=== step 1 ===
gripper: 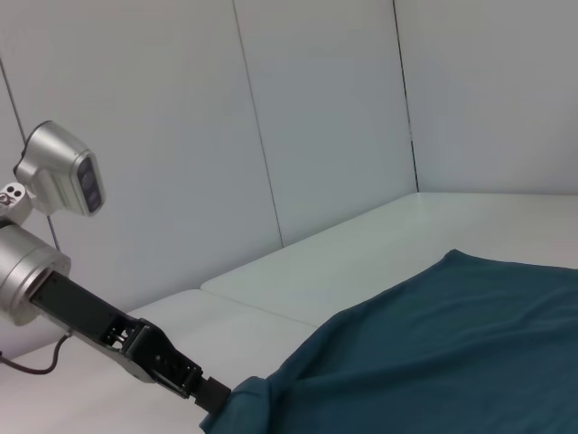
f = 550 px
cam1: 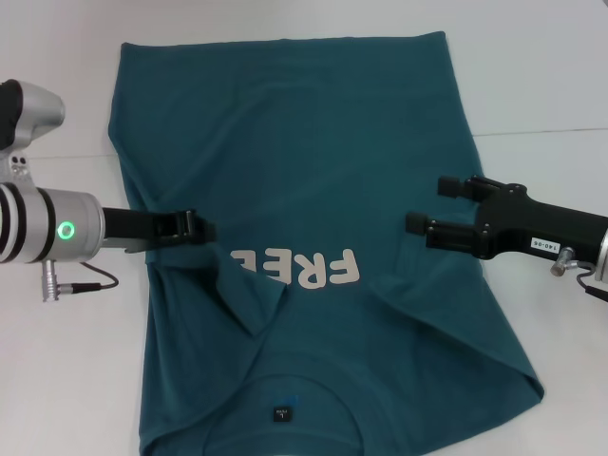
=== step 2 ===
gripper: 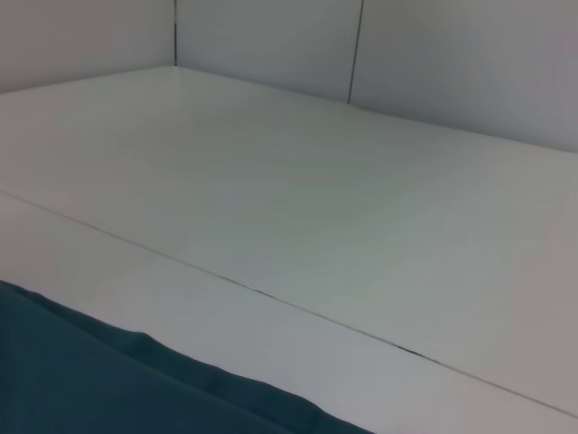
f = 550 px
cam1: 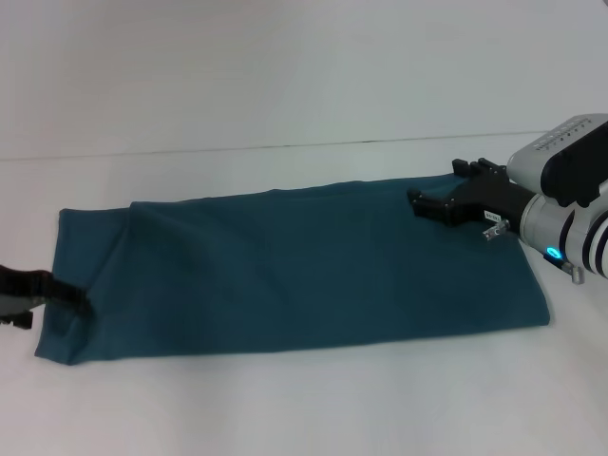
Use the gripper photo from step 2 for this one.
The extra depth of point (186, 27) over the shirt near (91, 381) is 77 cm.
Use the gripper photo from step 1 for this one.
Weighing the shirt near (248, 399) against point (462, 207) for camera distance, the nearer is the shirt near (248, 399).
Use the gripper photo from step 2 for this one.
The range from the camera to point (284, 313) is 37 cm.
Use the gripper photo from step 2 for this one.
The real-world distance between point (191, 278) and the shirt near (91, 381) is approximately 12 cm.
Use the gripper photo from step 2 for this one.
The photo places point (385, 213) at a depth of 54 cm.
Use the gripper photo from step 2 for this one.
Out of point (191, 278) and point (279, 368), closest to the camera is point (279, 368).
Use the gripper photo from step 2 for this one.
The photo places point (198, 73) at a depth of 105 cm.
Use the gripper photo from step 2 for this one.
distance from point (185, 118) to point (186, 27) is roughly 37 cm
